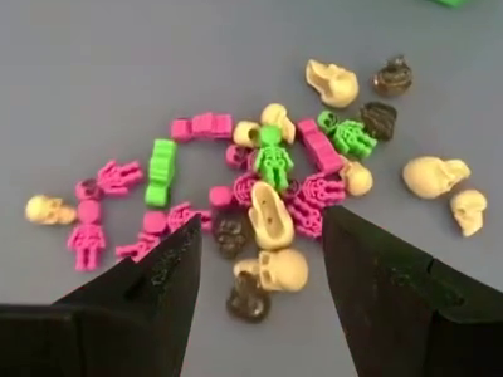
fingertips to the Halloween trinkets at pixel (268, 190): 88 mm
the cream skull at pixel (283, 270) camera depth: 189 mm
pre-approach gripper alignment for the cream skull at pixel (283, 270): 21 mm right / 59 mm down
